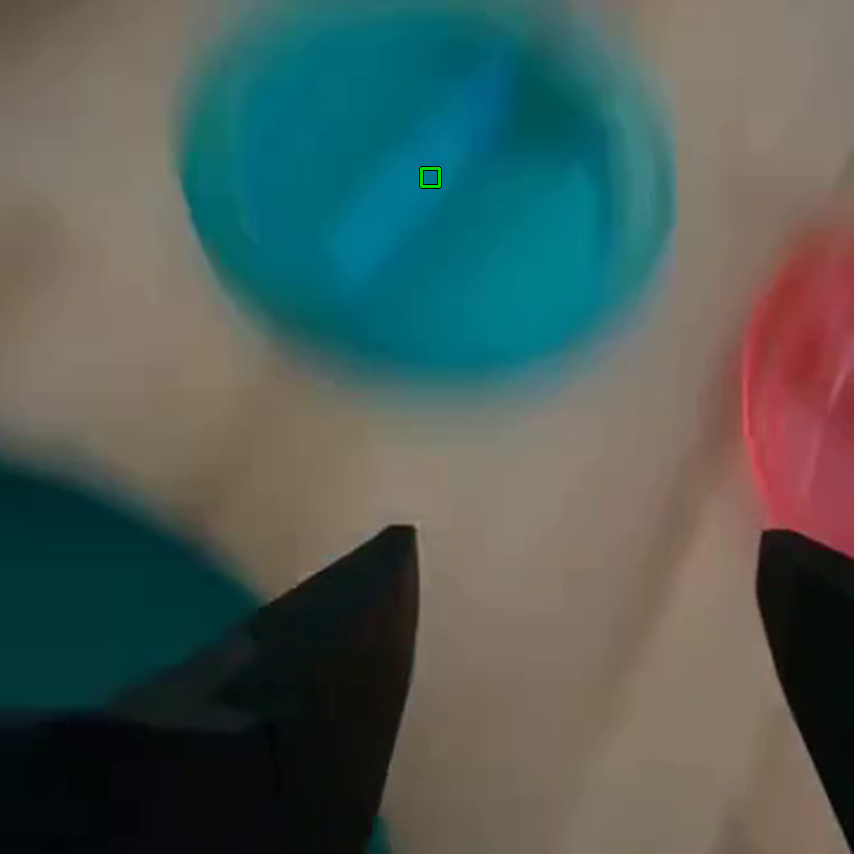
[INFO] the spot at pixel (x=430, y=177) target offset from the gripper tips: 4.3 centimetres to the left; 4.9 centimetres up; 16.4 centimetres forward
